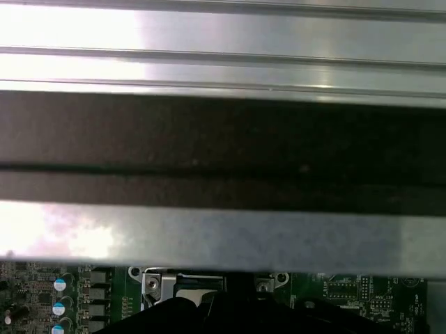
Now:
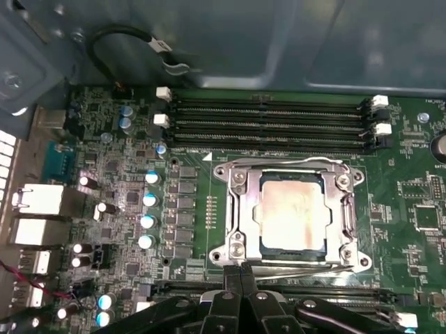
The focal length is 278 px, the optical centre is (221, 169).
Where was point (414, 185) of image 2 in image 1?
[342, 285]
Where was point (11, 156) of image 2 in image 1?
out of view
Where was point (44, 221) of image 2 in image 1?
out of view
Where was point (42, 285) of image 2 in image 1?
out of view
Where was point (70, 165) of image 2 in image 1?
out of view
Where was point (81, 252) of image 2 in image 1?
out of view
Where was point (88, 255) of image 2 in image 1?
out of view
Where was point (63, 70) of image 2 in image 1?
out of view
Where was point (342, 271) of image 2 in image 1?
out of view
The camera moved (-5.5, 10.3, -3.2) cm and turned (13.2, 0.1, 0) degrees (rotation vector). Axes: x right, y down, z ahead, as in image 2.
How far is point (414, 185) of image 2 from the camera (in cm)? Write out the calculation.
Match in image 1: (342, 285)
Lens distortion: small
With the camera's turn undone = (342, 285) rotated by (-13.2, -0.1, 0) degrees = (358, 370)
Disparity in y = 370 - 185 = 185 px
Pixels from centre = 370 - 169 = 201 px
Depth = (focal length * move down - pixels from centre * move ahead) / disparity = (278 * 10.3 - 201 * (-3.2)) / 185 = (2863.4 - (-643.2)) / 185 = 3506.6 / 185 = 19.0 cm
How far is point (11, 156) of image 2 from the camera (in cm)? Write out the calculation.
Match in image 1: out of view, so can't triangulate
Depth ~ 15.2 cm
